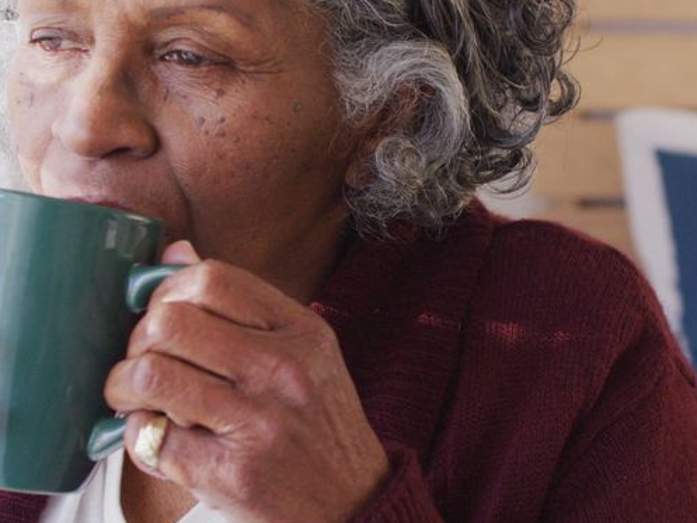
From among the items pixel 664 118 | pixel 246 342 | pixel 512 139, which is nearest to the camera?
pixel 246 342

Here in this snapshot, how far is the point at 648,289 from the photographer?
983mm

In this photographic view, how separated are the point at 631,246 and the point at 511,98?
1666 mm

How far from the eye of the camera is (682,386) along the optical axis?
0.93 metres

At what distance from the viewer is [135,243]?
603 millimetres

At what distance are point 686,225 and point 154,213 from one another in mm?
1630

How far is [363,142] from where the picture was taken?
944mm

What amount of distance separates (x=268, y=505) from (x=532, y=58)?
1.67ft

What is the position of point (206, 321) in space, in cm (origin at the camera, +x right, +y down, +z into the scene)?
(-7, 3, 58)

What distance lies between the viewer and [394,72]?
2.90 feet

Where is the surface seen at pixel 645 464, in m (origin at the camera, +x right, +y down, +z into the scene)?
(0.21, 0.15, 0.85)

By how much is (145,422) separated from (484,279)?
1.39 ft

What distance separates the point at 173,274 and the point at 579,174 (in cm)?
208

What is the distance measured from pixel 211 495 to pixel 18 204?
0.57 feet

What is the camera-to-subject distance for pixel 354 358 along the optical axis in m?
0.92

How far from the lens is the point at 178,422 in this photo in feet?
1.96

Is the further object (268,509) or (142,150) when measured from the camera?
(142,150)

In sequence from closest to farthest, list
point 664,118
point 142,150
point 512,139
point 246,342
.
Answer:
1. point 246,342
2. point 142,150
3. point 512,139
4. point 664,118

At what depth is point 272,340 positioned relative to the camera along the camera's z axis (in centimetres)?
61

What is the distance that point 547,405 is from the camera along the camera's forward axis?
87cm

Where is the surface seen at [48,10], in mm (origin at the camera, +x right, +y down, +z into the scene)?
(-195, -164, 809)

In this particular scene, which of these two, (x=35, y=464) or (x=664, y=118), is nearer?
(x=35, y=464)
